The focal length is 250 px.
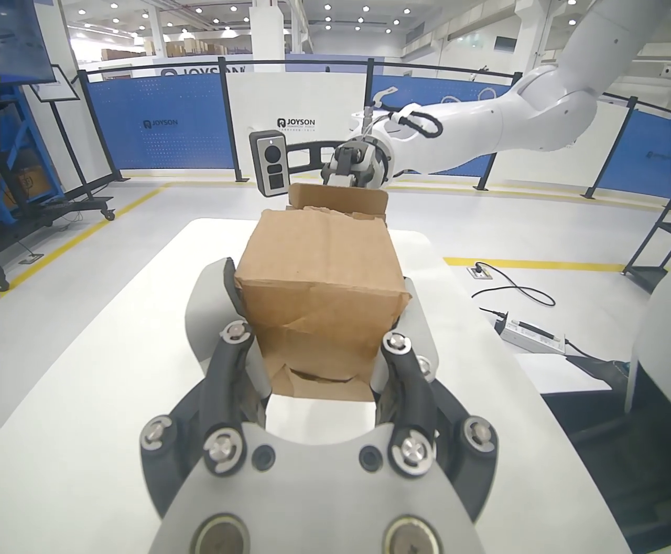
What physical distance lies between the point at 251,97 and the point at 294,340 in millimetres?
3108

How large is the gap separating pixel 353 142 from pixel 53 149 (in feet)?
10.792

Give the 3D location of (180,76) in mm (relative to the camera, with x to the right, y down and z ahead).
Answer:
(-1397, -2039, 2357)

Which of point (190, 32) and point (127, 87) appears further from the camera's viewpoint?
point (190, 32)

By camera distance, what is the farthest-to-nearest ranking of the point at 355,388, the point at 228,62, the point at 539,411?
the point at 228,62, the point at 539,411, the point at 355,388

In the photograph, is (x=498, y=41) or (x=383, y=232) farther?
(x=498, y=41)

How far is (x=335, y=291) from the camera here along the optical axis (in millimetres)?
94

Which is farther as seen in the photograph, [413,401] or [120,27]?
[120,27]

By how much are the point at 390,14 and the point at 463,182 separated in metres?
4.307

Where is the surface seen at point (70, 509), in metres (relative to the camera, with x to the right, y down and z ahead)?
(-0.206, 0.187, 0.176)

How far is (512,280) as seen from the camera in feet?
4.961

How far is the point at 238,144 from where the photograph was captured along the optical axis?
2755 mm

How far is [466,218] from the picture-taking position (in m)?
2.280

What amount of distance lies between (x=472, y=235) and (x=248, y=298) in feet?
7.582

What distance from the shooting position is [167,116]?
2.575 meters

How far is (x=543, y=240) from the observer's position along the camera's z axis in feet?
6.387

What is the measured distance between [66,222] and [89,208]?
0.278 m

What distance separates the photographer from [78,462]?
0.674 ft

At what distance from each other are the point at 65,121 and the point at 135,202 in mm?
1044

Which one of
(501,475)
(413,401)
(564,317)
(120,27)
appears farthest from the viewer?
(120,27)

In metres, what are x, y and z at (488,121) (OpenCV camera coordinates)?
(0.211, -0.202, 0.301)

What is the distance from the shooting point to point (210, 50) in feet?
11.184

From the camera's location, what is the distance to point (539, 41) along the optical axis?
3.219 m
